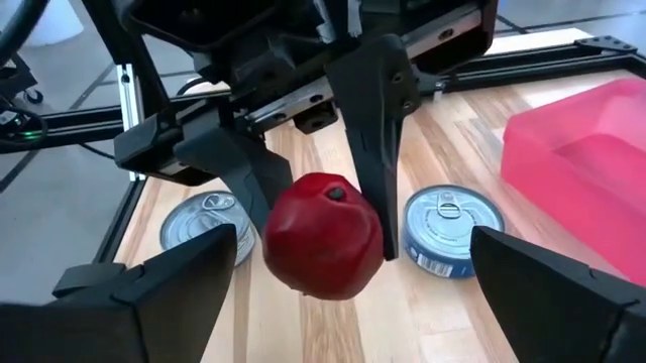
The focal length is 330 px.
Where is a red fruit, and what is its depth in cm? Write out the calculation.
Location: (323, 248)
Edge pixels: (275, 201), (373, 274)
Size in the image = sqrt((373 - 275)^2 + (274 - 201)^2) = 122 px
Real size: about 4.1 cm
Depth = focal length * real size / size in the image = 330 * 4.1 / 122 = 11.1 cm
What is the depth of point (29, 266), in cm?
134.1
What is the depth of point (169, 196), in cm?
38.9
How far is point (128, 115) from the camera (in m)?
0.419
